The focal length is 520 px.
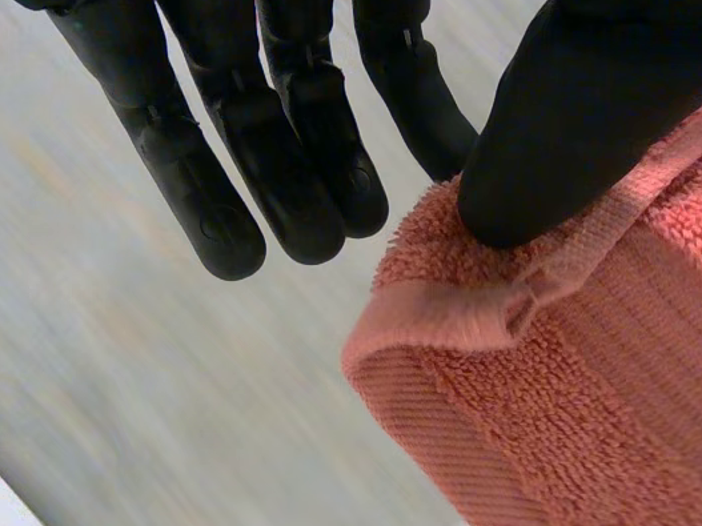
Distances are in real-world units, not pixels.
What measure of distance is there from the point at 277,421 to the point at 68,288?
0.827 feet

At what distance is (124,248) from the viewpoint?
0.54 meters

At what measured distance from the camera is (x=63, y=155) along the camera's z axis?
0.55 metres

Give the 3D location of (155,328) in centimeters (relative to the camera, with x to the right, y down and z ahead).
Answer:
(-20.0, 6.7, 54.0)

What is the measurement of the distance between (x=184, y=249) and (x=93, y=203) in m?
0.10

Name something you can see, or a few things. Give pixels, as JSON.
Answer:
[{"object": "towel", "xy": [610, 386]}]

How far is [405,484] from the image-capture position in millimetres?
542

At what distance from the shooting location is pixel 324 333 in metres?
0.55

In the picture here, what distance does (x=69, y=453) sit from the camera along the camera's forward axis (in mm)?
529

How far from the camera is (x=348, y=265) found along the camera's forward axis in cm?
55.3

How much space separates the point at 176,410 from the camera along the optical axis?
0.54 m

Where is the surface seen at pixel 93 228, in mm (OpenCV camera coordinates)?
(-263, -35, 544)

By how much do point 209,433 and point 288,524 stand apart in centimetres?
12.3

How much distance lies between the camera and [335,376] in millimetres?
546

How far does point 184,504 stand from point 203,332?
175mm
